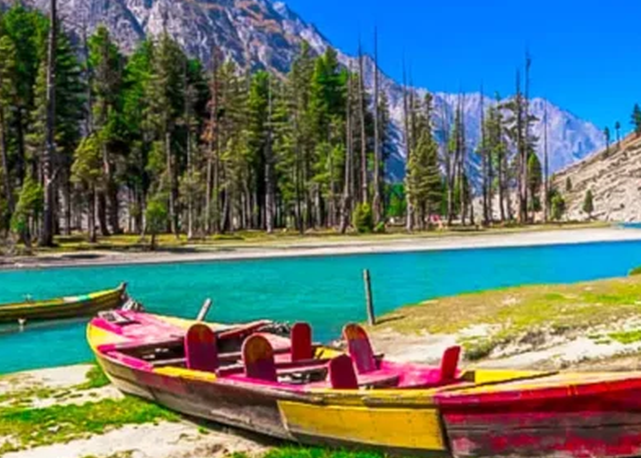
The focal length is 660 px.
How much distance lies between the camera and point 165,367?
11.3 metres

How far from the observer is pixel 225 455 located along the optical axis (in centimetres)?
969

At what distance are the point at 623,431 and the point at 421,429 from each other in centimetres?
229

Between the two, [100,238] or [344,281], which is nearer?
[344,281]

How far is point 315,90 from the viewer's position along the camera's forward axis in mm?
77293

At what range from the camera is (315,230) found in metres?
71.4

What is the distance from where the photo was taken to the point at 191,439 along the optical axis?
10381 millimetres

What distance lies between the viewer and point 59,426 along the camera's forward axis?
1117cm

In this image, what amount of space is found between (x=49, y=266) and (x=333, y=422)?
32.2 metres

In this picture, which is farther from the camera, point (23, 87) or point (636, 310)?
point (23, 87)

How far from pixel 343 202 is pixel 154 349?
52.0 metres

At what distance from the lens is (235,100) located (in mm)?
68633

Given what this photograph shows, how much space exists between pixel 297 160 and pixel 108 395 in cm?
6145

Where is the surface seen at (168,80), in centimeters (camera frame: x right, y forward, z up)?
(-1436, 6373, 1427)

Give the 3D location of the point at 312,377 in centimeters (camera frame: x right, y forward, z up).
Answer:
(-10, 1068, -230)

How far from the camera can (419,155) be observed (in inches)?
2873

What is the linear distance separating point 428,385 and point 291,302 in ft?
58.6

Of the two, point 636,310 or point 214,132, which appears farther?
point 214,132

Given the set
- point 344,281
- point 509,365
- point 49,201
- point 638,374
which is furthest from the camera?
point 49,201

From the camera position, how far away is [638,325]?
632 inches

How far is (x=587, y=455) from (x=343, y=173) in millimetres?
69012

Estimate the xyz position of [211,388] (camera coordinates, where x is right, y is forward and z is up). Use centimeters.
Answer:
(-156, 1012, -230)

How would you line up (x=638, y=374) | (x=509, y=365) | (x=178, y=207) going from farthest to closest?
(x=178, y=207), (x=509, y=365), (x=638, y=374)
